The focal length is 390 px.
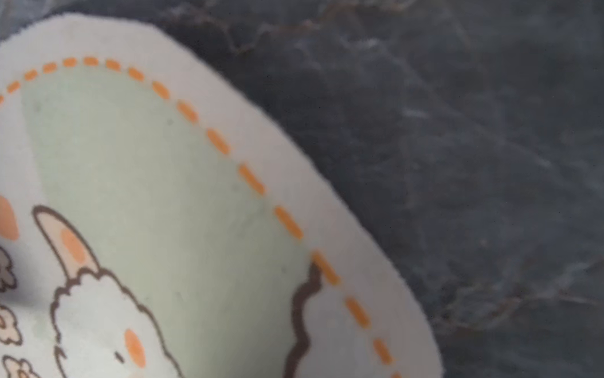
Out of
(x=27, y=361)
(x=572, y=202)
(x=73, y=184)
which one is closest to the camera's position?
(x=572, y=202)

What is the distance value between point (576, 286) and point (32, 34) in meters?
0.12

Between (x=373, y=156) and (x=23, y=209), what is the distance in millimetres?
91

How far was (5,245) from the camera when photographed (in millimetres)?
105

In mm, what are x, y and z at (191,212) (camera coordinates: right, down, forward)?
(-23, 5, 78)

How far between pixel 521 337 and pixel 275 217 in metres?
0.05

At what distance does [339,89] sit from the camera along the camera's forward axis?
7.3cm

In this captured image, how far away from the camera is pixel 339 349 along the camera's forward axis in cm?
7.3

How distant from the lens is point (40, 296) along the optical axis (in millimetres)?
106

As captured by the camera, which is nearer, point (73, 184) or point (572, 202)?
point (572, 202)

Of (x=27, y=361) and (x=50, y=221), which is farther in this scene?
(x=27, y=361)

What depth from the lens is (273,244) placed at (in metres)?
0.07

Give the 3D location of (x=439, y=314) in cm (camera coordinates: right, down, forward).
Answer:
(2.8, 2.4, 7.8)

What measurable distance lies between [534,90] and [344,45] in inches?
1.22

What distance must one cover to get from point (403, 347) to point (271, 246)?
0.107 ft

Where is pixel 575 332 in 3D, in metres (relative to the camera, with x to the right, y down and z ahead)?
(0.050, 0.025, 0.071)

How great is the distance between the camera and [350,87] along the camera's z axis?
2.87 inches

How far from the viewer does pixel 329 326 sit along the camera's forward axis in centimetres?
7.3

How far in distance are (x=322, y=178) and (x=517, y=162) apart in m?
0.03

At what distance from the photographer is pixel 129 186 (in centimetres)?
8.2

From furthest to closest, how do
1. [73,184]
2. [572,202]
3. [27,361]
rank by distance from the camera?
[27,361]
[73,184]
[572,202]

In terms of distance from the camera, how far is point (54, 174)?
0.295 ft

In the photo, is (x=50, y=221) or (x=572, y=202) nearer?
(x=572, y=202)
